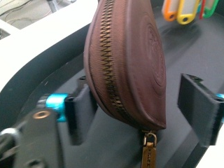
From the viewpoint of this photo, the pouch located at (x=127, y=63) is seven centimetres away.
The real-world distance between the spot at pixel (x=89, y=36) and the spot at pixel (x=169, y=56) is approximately thirteen centimetres.
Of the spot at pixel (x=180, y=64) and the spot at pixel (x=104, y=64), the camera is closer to the spot at pixel (x=104, y=64).
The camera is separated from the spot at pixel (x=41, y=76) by sixteen centimetres.
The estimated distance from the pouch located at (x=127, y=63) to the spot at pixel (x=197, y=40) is sixteen centimetres.
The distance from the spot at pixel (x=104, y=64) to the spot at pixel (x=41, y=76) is eleven centimetres.
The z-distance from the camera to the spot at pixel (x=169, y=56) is seventeen centimetres.
